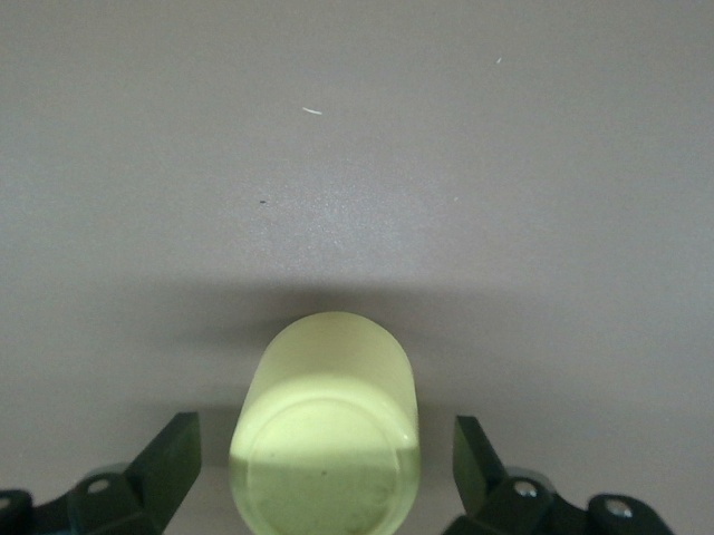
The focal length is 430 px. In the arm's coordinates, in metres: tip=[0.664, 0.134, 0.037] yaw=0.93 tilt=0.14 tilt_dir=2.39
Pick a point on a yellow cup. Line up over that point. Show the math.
Yellow cup: at (326, 443)
Where the gripper would land: (331, 426)
Offset right in the picture ≈ 0.001 m
Offset up in the picture ≈ 0.009 m, after correcting for the viewing angle (in raw pixels, the point is below the landing spot)
Picture right, in the arm's axes = (cos(yaw), sin(yaw)) = (cos(0.93), sin(0.93)) = (0.598, 0.802)
Picture up, in the arm's axes = (-sin(yaw), cos(yaw)) = (-0.802, 0.598)
Move = offset right × picture right + offset up × picture up = 0.001 × (0.598, 0.802) + 0.009 × (-0.802, 0.598) = (-0.007, 0.006) m
New position = tip + move = (0.664, 0.134) + (-0.007, 0.006) = (0.657, 0.140) m
Distance to move = √((-0.007)² + 0.006²) = 0.009 m
Already lined up (within 0.02 m)? 0.009 < 0.02, so yes
